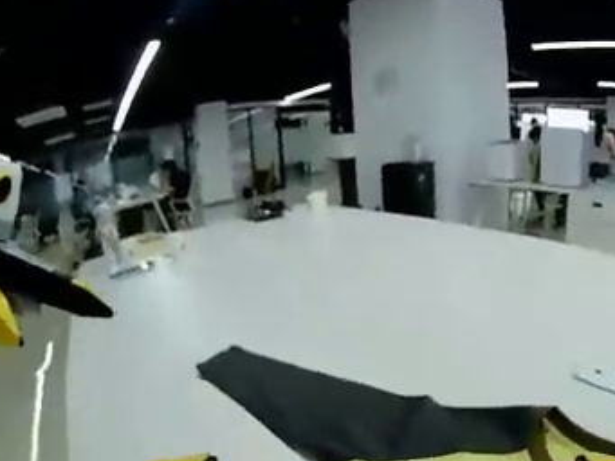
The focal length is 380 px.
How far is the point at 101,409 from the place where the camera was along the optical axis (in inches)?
17.97

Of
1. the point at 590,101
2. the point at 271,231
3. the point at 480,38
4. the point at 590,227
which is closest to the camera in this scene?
the point at 271,231

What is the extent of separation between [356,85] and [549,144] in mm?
1903

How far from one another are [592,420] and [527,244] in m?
0.726

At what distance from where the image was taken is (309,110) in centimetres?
673.9

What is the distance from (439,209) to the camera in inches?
115.47

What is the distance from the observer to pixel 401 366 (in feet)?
1.545

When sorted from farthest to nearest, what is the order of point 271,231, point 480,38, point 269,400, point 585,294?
point 480,38
point 271,231
point 585,294
point 269,400

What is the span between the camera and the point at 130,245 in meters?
1.337

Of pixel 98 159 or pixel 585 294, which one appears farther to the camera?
pixel 98 159

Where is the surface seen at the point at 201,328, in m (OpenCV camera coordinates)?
(-0.203, 0.173, 0.678)

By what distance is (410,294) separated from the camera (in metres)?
0.703

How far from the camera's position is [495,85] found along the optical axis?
298.5cm

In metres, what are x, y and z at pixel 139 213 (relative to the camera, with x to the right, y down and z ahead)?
(-2.625, -0.347, 5.567)

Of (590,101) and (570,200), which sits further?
(590,101)

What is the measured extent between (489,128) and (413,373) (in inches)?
122.99

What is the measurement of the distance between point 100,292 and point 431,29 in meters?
2.814

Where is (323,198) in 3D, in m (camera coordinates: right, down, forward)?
(0.071, -0.145, 1.758)

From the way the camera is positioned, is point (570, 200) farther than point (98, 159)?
No

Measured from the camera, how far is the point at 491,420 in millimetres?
321

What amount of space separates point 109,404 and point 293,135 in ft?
21.743

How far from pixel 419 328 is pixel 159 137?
680.6 cm

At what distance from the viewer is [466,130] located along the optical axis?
9.375 ft
